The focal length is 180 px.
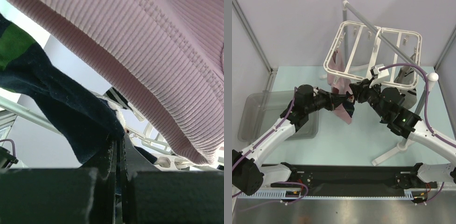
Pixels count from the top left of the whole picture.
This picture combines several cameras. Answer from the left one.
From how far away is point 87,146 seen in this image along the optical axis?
0.139m

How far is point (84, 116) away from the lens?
5.44 inches

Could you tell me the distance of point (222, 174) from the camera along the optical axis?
32 mm

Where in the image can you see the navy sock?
(63, 107)

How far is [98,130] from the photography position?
0.138 metres

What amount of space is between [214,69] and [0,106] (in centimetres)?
44.6

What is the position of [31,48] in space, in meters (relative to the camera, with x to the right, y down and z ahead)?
(-0.059, -0.047, 0.136)

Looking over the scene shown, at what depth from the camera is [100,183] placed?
0.042m

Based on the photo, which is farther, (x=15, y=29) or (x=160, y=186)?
(x=15, y=29)

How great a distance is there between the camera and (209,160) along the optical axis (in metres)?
0.071

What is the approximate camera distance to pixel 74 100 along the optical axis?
13.3 centimetres

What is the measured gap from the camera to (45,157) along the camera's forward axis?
0.796m

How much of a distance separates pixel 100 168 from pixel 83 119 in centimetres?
6.8

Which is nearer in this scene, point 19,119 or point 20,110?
point 20,110

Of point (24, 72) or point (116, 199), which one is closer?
point (116, 199)

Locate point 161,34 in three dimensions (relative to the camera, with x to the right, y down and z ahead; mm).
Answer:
(15, -23, 53)

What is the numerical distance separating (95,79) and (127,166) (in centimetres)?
70.2

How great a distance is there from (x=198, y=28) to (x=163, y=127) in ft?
0.145
